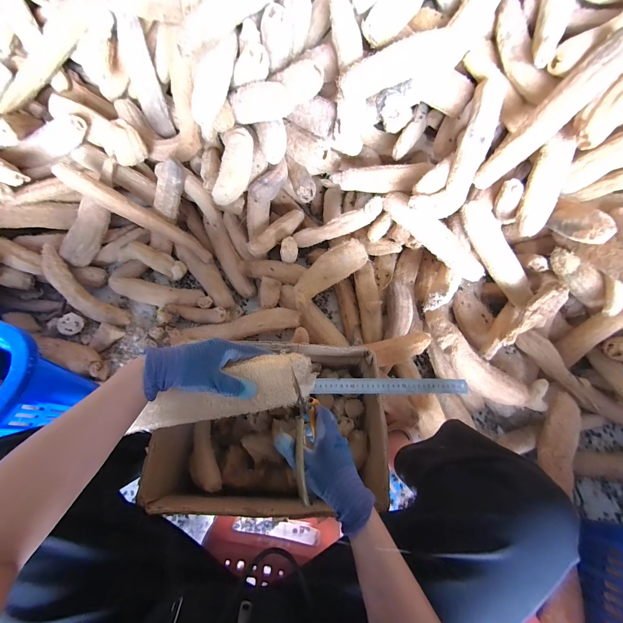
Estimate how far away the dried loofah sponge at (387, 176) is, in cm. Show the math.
Edges: (328, 178), (428, 171)
True size ≈ 28.2 cm
Apparent size = √((428 − 328)² + (178 − 171)²) = 100 px
Focal length ≈ 280 px
Distance = focal length × true size ÷ apparent size = 280 × 28.2 ÷ 100 = 79.0 cm
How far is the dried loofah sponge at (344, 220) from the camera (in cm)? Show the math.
Edges: (296, 244), (383, 206)
True size ≈ 29.7 cm
Apparent size = √((383 − 296)² + (244 − 206)²) = 95 px
Distance = focal length × true size ÷ apparent size = 280 × 29.7 ÷ 95 = 87.5 cm
